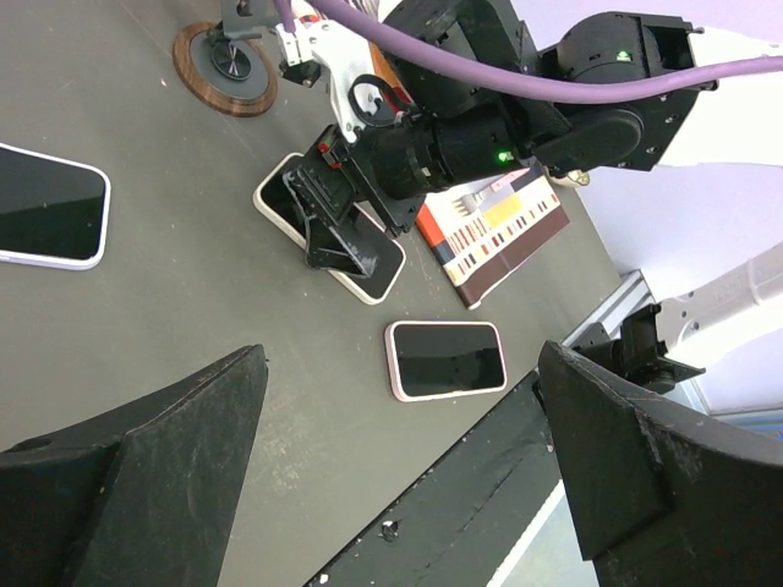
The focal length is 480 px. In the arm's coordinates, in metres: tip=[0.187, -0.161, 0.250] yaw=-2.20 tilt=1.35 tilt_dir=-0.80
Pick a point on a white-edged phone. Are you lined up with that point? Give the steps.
White-edged phone: at (371, 290)
Spot straight below the gripper: (195, 438)
Gap right in the image ≈ 0.132 m
Gap up in the image ≈ 0.145 m
Image right, in the arm's axes = (cos(yaw), sin(yaw)) = (cos(-2.20), sin(-2.20)) = (-0.589, -0.808)
Image up, in the arm's axes = (-sin(yaw), cos(yaw)) = (0.808, -0.589)
Move = gap right × image right + gap up × image up = 0.132 × (-0.589, -0.808) + 0.145 × (0.808, -0.589) = (0.039, -0.192) m
New position = tip + move = (0.187, -0.161) + (0.039, -0.192) = (0.226, -0.353) m
Length of the move = √(0.039² + (-0.192)²) = 0.196 m
Lined up (within 0.02 m)? 0.196 ≥ 0.02, so no
